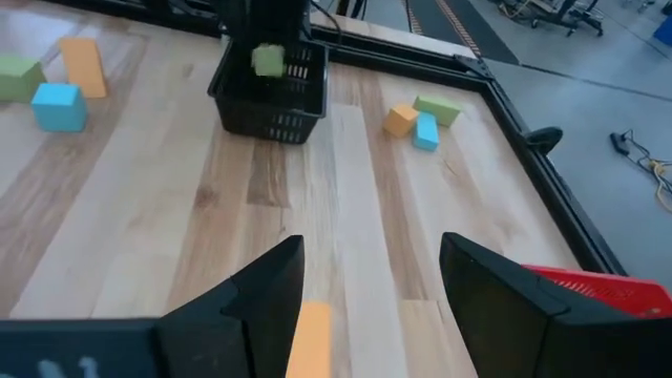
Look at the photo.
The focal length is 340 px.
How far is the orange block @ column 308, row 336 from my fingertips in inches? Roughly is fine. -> 5
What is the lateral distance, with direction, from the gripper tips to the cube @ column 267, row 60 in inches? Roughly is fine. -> left 4
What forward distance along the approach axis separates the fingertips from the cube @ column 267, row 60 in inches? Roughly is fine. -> 13
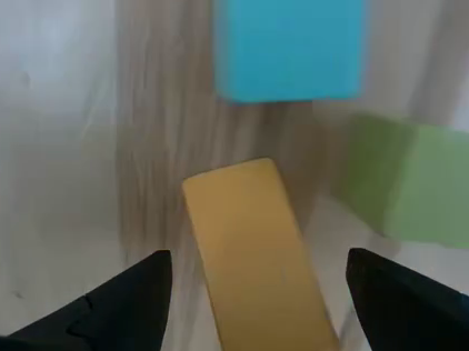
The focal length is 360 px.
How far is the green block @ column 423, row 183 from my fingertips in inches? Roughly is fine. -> 2
